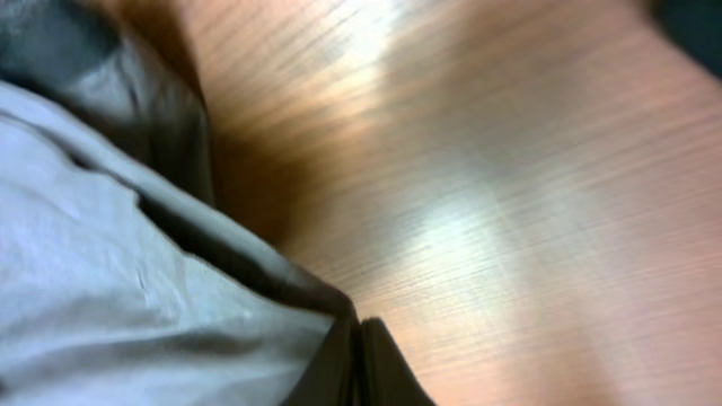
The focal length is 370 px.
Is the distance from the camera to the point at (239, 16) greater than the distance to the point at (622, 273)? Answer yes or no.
No.
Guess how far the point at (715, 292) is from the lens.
Around 153 millimetres.
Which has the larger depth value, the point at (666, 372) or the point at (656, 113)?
The point at (666, 372).
